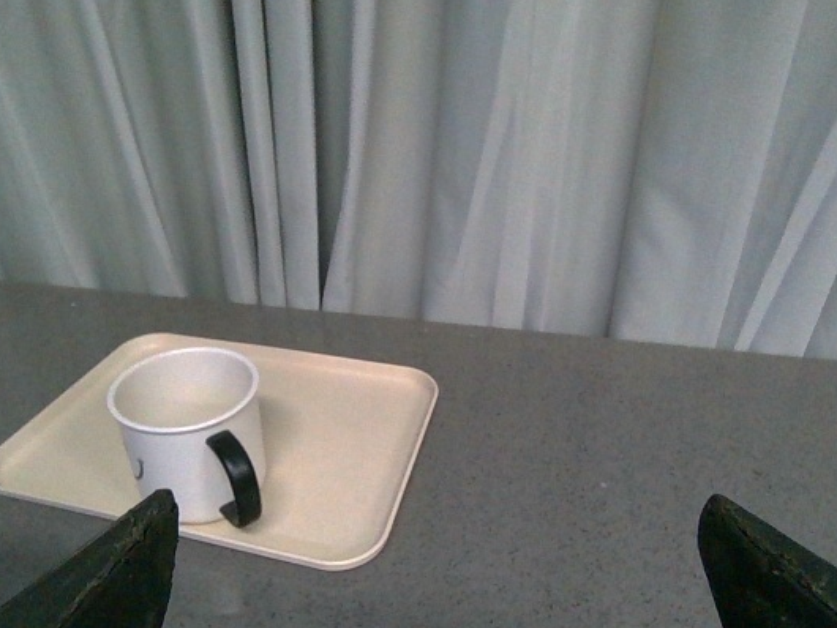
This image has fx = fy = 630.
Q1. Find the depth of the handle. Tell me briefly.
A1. Roughly 37.9 cm.

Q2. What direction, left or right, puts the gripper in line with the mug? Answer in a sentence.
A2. For the mug, it's left.

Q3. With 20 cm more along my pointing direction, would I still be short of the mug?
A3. yes

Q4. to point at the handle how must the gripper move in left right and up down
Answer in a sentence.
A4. Shift it 9.7 cm left and 19.4 cm down.

